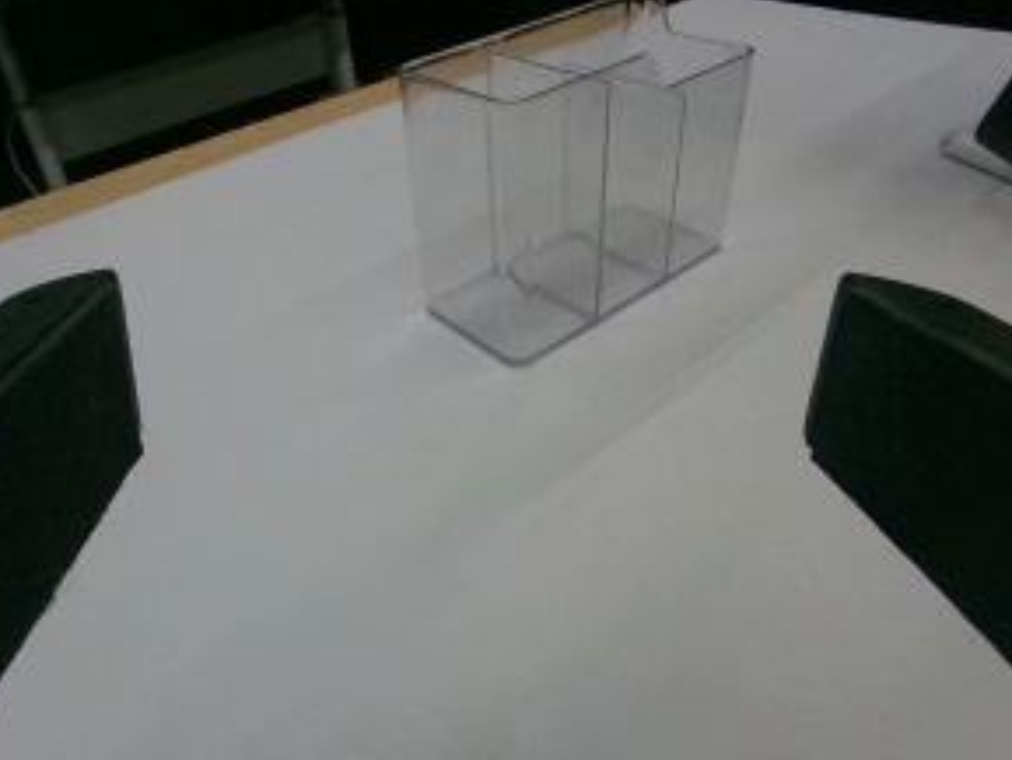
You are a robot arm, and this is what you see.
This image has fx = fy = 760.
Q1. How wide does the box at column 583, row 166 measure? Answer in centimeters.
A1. About 13.3 centimeters

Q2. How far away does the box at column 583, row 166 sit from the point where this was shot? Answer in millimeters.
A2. About 256 millimeters

